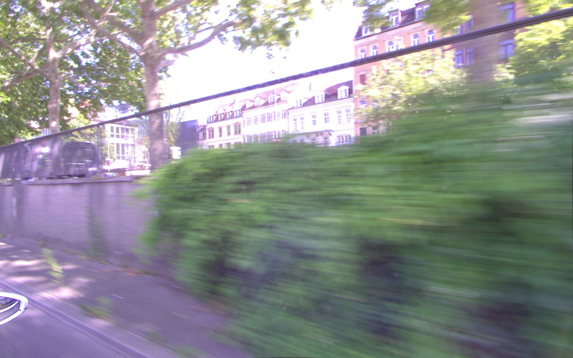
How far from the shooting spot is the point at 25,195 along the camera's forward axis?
717cm

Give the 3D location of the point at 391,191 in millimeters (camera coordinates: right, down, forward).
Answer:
(773, 51, 2171)

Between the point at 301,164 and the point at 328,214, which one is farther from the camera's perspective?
the point at 301,164

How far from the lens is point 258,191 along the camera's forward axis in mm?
2904

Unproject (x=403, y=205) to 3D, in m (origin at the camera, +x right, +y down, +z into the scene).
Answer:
(0.81, 0.14, 2.05)

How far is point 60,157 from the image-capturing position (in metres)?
6.54

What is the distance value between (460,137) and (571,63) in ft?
2.59

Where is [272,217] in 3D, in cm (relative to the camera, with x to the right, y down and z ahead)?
(-13, 28, 262)

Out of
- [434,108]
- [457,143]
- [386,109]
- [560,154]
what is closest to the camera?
[560,154]

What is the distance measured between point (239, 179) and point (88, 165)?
4557 millimetres

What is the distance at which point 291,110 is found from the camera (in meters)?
3.27

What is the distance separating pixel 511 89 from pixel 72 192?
7.04 meters

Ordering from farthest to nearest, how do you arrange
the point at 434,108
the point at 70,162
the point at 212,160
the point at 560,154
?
1. the point at 70,162
2. the point at 212,160
3. the point at 434,108
4. the point at 560,154

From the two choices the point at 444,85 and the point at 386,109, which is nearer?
the point at 444,85

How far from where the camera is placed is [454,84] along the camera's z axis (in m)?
2.43

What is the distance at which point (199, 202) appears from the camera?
10.8 feet

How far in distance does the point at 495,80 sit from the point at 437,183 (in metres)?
1.06

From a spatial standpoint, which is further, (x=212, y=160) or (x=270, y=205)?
(x=212, y=160)

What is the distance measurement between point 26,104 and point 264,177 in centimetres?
3056

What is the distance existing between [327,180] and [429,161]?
2.71 feet

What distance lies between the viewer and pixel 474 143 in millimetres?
2006

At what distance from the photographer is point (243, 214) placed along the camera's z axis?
269 centimetres

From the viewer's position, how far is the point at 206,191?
10.6ft
